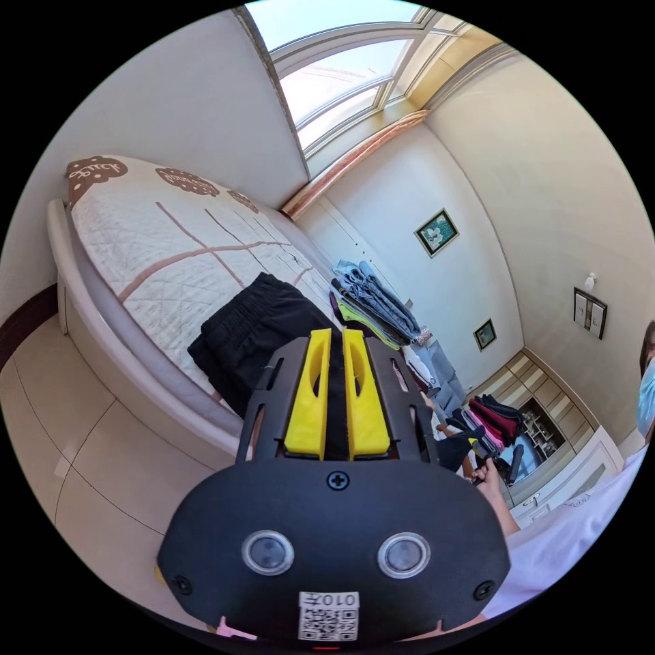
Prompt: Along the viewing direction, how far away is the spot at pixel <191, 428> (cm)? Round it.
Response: 31 centimeters, roughly.

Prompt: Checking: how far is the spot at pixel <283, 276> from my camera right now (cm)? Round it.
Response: About 77 centimeters from the camera.

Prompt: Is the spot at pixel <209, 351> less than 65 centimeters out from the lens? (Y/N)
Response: Y.

